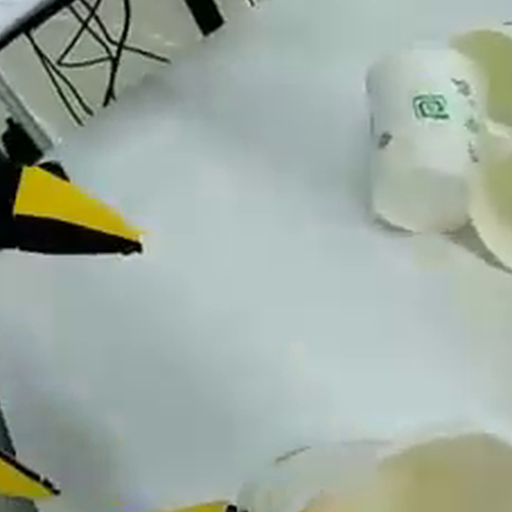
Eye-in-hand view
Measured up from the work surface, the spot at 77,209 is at 11.3 cm.
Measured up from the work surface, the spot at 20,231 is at 11.9 cm.
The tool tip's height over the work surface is 6.6 cm.
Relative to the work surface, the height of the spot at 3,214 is 12.7 cm.
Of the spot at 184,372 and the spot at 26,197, the spot at 184,372 is lower.
